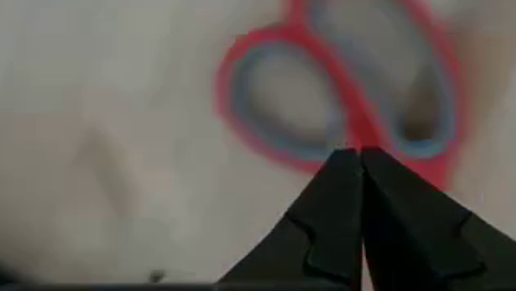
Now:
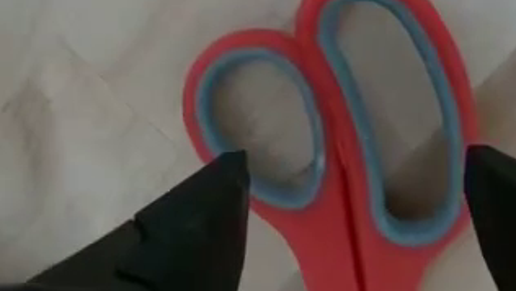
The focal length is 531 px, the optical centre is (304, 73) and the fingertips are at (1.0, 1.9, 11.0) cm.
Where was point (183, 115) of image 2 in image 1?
[221, 115]
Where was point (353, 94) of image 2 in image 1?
[348, 55]
